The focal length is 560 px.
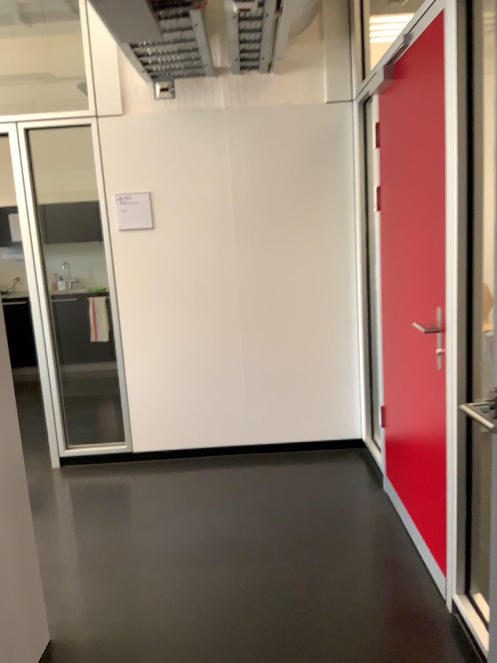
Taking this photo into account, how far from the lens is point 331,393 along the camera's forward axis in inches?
140

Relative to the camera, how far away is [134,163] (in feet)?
10.8

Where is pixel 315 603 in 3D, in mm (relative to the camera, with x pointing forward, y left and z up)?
(2135, -255, -1052)

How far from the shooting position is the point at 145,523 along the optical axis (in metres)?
2.82

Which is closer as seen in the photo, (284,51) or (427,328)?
(427,328)

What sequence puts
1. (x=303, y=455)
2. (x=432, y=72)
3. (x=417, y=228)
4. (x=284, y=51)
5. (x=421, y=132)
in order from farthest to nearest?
(x=303, y=455) > (x=284, y=51) > (x=417, y=228) > (x=421, y=132) > (x=432, y=72)

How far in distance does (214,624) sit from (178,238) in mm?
2136

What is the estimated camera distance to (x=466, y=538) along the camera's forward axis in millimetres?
1940

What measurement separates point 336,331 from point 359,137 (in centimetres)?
117

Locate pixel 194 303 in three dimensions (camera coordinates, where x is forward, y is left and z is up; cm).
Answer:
(346, 34, 16)

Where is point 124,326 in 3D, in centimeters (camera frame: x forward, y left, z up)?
(345, 78, 2)

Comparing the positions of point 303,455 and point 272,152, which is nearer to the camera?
point 272,152

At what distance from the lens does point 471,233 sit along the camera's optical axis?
5.85 feet

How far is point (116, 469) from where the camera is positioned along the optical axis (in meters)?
3.53

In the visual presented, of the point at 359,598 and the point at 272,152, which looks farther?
the point at 272,152

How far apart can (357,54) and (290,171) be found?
735 millimetres

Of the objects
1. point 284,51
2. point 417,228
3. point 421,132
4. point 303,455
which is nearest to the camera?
point 421,132

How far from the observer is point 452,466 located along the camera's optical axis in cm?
194

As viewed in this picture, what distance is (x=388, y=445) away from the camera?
2795 millimetres

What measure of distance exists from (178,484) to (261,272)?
136 centimetres

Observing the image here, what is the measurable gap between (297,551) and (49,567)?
44.1 inches

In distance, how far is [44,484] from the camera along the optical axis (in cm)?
337

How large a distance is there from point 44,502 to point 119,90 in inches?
94.0
